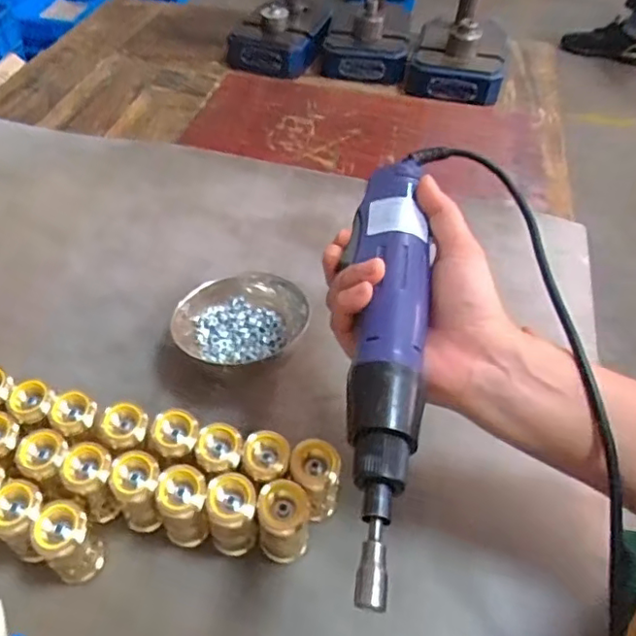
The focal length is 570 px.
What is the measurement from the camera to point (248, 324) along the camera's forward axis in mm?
490

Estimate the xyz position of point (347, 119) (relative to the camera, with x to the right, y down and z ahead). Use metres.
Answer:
(0.036, -0.250, 0.706)

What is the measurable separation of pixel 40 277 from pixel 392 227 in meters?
0.357

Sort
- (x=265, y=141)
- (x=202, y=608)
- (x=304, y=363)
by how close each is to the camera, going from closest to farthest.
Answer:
(x=202, y=608)
(x=304, y=363)
(x=265, y=141)

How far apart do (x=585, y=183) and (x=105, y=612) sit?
57.64 inches

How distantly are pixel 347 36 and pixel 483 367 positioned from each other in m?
0.634

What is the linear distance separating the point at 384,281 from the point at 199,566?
0.227 metres

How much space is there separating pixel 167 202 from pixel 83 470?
0.313 meters

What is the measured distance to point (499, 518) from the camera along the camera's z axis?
43.1 cm

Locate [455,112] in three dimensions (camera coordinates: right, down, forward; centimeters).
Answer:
(17.6, -26.7, 73.7)

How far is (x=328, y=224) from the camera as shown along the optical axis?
0.582m

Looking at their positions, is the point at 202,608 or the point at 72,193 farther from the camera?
the point at 72,193

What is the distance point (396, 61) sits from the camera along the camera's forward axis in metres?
0.775

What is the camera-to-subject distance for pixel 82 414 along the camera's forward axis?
0.390 m

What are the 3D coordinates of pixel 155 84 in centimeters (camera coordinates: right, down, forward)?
(-23.2, -33.4, 76.9)

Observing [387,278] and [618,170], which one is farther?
[618,170]

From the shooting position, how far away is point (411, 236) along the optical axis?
33.6 cm

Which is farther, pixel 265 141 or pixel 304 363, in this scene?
pixel 265 141

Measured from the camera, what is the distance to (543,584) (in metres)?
0.400

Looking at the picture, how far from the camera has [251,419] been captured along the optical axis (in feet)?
1.520

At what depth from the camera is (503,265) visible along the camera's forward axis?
559 millimetres

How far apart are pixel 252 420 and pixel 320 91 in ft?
1.581

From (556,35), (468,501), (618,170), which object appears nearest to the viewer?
(468,501)
